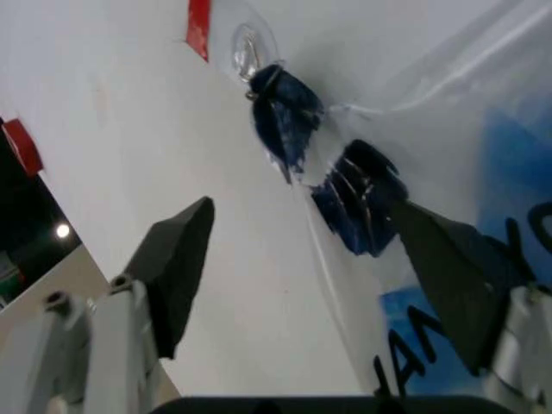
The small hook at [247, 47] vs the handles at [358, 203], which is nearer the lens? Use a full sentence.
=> Between the small hook at [247, 47] and the handles at [358, 203], the one closer to the camera is the handles.
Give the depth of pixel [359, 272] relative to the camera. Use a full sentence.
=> The picture puts pixel [359, 272] at a depth of 185 mm.
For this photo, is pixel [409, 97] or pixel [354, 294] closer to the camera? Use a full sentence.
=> Out of pixel [409, 97] and pixel [354, 294], closest to the camera is pixel [409, 97].
